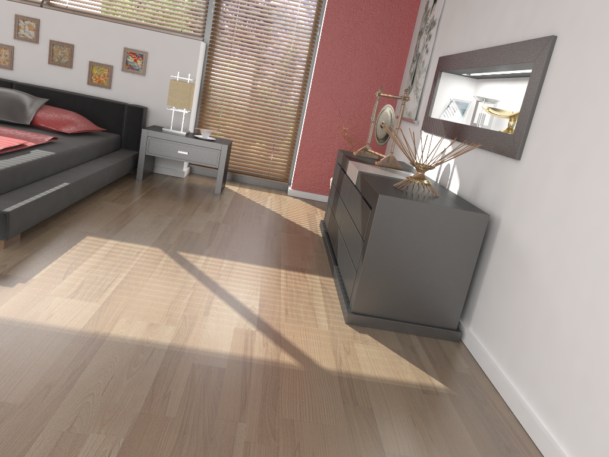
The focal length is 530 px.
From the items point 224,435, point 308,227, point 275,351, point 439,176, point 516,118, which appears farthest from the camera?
point 308,227

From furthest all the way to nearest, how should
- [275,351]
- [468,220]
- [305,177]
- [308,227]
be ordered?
[305,177] > [308,227] > [468,220] > [275,351]

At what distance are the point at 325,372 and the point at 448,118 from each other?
2.24 meters

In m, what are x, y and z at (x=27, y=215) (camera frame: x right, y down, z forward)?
(-1.34, -0.06, 2.55)

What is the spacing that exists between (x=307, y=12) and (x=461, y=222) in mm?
3176

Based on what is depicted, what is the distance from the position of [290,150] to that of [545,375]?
3637mm

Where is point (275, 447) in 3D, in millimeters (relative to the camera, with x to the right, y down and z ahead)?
(-81, 612, 1477)

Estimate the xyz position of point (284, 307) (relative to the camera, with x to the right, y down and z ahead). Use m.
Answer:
(-0.09, 0.36, 2.43)

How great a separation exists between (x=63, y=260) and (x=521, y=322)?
200 centimetres

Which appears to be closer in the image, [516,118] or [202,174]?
[516,118]

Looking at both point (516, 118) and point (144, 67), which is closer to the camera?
point (516, 118)

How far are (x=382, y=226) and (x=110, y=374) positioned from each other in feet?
4.04

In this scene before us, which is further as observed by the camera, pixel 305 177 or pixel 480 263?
pixel 305 177

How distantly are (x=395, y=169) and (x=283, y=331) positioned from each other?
1543 mm

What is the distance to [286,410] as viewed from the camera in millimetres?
1654

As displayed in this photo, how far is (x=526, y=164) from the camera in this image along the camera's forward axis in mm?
2191

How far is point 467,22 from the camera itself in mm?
3250

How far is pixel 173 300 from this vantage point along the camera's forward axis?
2.26m

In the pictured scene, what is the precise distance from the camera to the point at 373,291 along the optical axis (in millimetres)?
2371

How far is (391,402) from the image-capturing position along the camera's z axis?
182 centimetres

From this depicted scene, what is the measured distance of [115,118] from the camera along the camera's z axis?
14.7 feet

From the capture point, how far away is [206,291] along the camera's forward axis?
242 centimetres

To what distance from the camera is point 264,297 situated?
2.50 meters
